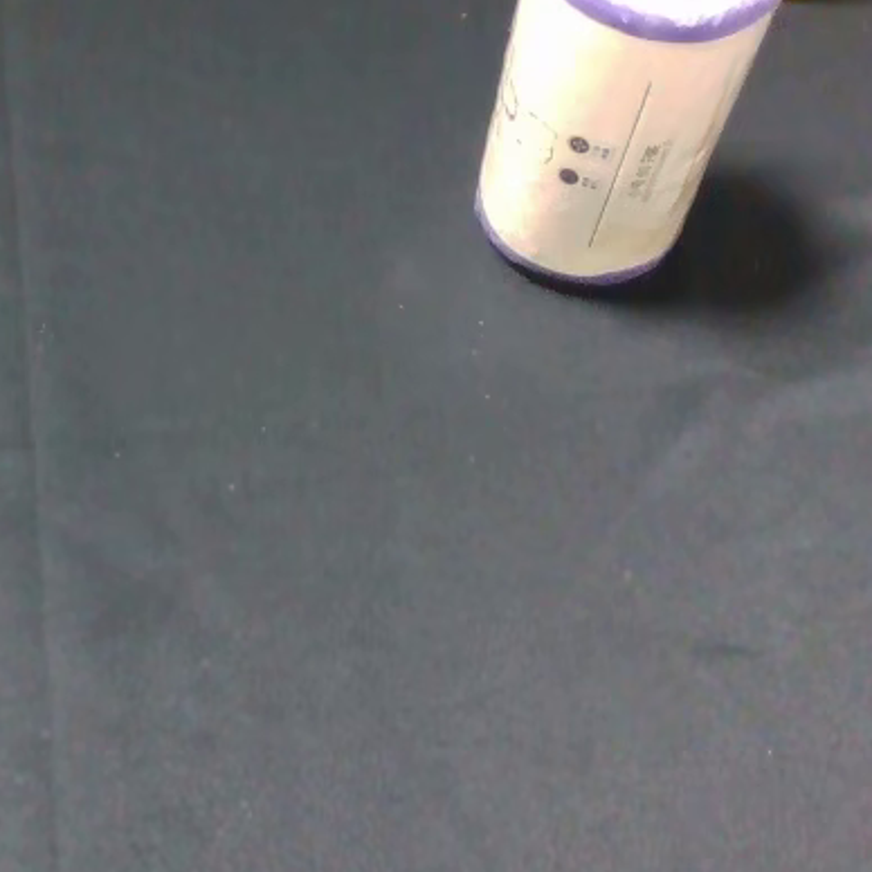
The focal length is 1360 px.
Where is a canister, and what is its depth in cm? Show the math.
Location: (628, 77)
Opposite edges: (509, 41), (738, 95)
Span in pixels = sqrt((738 - 509)**2 + (95 - 41)**2) = 235 px
Real span ~ 6.2 cm
Depth = focal length * real span / span in pixels = 1360 * 6.2 / 235 = 35.9 cm
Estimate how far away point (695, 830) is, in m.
0.345
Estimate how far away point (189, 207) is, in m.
0.446
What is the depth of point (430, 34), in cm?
48.7
